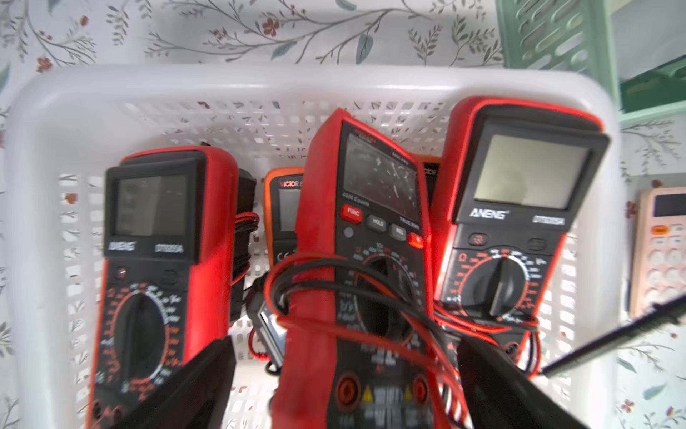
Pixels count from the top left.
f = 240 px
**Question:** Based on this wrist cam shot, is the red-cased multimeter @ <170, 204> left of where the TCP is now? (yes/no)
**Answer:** yes

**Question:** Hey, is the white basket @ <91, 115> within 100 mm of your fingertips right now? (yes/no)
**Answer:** no

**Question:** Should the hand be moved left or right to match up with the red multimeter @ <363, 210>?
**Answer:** It's right for the red multimeter @ <363, 210>.

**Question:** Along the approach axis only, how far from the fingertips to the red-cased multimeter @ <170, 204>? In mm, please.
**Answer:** That'd be 66 mm.

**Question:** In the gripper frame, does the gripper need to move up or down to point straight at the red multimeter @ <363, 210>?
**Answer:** It's up in the gripper's frame.

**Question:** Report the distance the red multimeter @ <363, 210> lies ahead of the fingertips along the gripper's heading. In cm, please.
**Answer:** The red multimeter @ <363, 210> is 5.1 cm ahead.

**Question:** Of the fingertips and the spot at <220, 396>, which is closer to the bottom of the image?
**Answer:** The spot at <220, 396> is nearer the bottom of the image than the fingertips.

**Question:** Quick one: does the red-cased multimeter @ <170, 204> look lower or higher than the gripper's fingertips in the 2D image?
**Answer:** The red-cased multimeter @ <170, 204> is higher in the 2D image.

